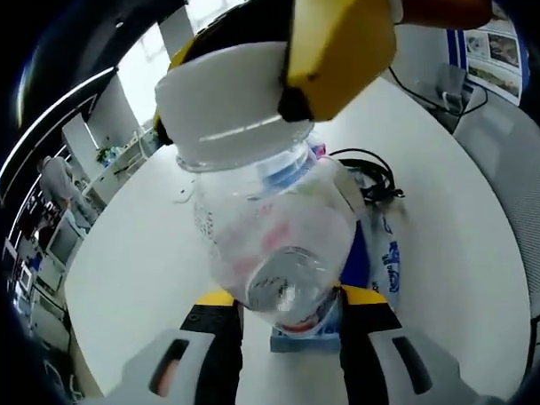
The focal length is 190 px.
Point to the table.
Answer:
(453,213)

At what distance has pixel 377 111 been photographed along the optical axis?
42.6cm

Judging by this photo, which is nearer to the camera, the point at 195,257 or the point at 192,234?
the point at 195,257

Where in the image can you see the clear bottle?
[275,231]

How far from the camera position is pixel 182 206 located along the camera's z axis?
1.130 feet

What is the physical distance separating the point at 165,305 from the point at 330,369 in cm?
20.8

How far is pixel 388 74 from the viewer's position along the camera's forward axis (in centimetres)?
148.9

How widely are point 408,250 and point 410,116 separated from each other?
42.7 cm

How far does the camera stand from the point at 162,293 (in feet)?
0.683

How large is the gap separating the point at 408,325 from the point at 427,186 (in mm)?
197

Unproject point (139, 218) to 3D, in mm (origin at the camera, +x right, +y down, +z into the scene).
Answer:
(-318, 36, 377)

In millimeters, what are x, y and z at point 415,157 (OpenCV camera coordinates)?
(250, -82, 249)

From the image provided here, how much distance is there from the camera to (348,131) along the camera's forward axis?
36.7 cm

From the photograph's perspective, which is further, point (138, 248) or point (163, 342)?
point (138, 248)

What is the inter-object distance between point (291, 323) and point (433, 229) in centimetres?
19.6

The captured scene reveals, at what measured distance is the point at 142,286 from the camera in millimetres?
226

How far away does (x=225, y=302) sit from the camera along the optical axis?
8.9 centimetres

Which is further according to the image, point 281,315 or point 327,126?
point 327,126

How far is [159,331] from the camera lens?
0.541ft
